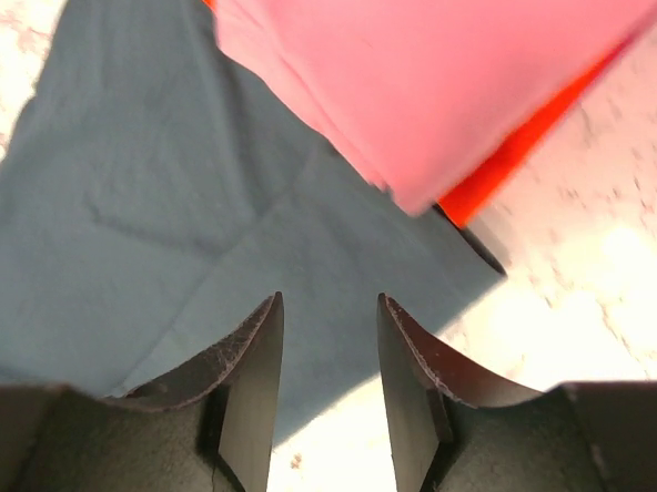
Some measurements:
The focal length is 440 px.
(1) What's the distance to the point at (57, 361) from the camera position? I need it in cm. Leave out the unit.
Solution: 39.5
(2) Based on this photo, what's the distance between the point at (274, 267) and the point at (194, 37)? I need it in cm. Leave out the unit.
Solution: 16.0
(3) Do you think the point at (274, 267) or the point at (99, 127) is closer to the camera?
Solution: point at (274, 267)
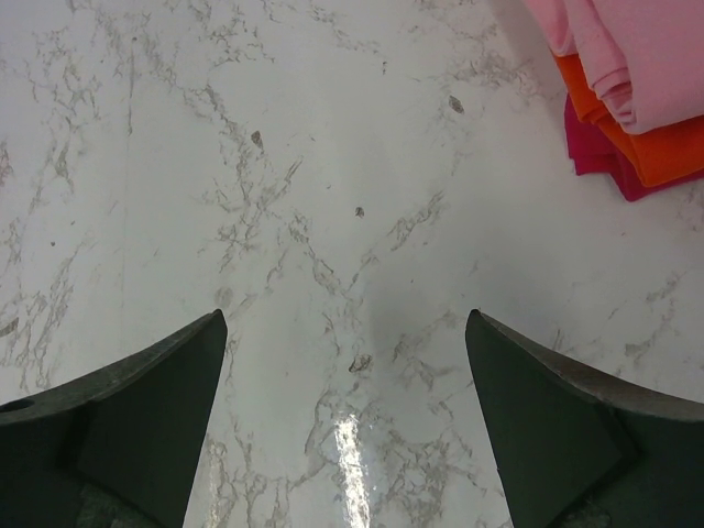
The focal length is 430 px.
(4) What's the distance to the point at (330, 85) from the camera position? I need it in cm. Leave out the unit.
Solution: 27.4
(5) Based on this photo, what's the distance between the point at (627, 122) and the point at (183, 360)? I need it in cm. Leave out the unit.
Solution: 16.8
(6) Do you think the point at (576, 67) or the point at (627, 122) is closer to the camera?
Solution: point at (627, 122)
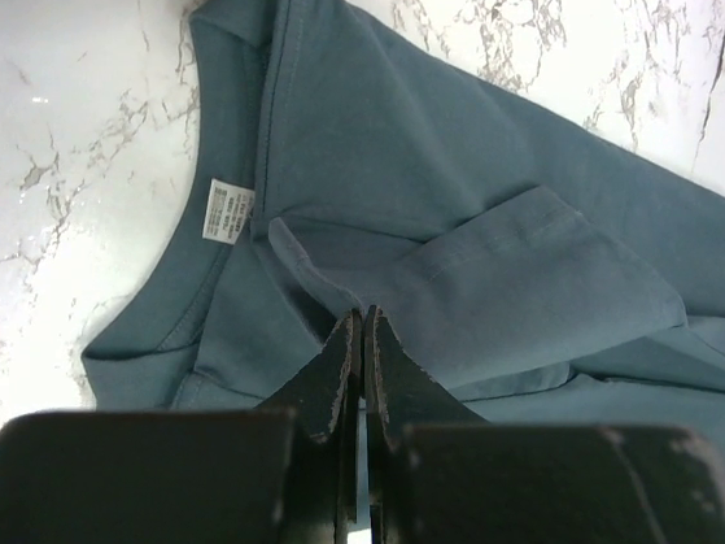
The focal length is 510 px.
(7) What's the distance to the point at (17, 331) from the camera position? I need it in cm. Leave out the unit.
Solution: 20.5
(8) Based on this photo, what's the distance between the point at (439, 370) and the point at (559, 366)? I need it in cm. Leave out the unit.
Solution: 9.8
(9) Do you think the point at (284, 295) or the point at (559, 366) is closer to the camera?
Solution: point at (284, 295)
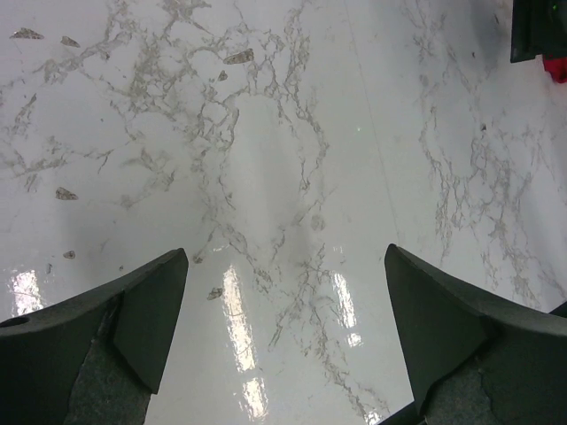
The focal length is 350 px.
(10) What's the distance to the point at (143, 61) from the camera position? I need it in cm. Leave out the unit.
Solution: 21.9
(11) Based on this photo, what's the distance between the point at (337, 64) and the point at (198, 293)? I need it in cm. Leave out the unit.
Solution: 21.6
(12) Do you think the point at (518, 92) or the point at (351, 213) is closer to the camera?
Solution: point at (351, 213)
